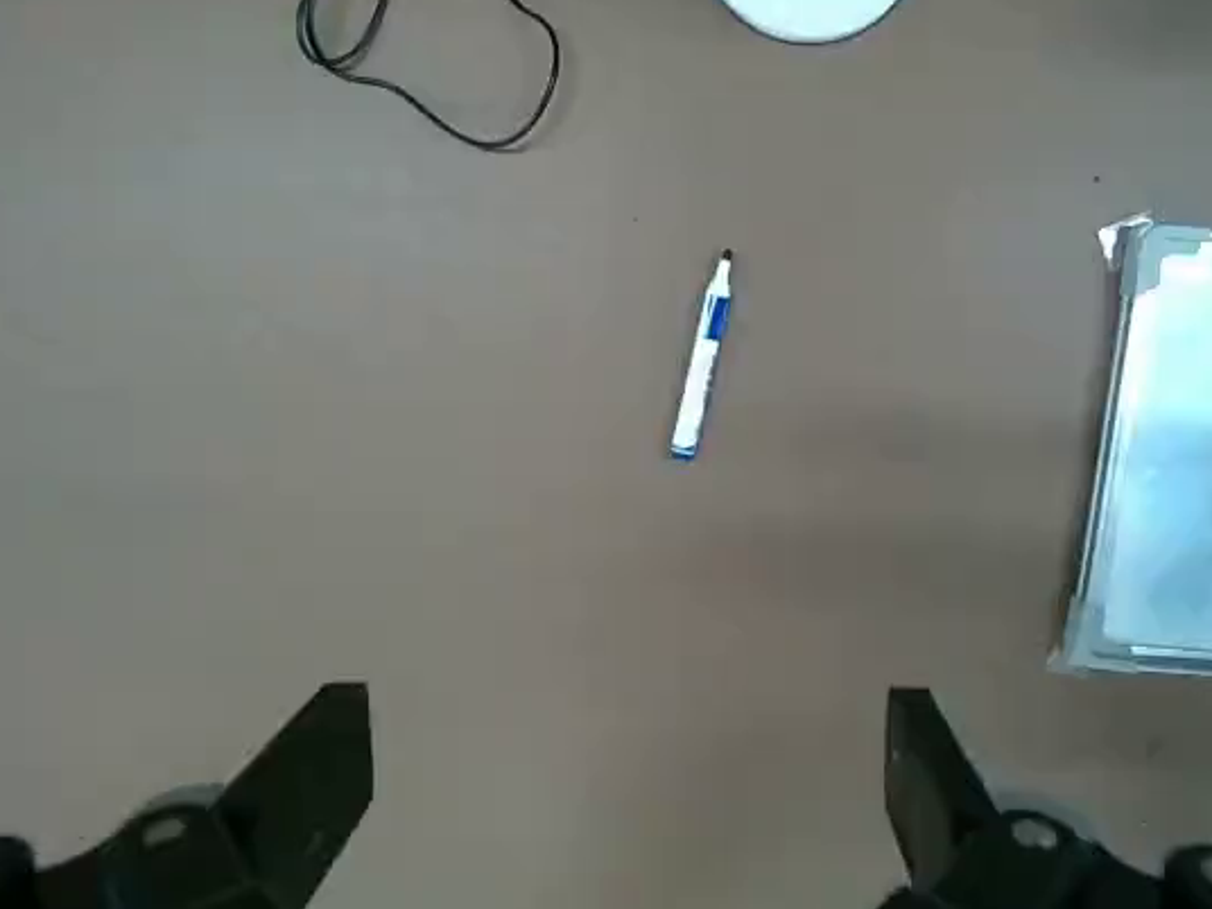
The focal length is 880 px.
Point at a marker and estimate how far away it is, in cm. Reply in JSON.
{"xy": [717, 290], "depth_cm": 55.3}
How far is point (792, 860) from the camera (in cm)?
60.6
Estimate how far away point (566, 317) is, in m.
0.564
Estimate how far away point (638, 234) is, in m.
0.559
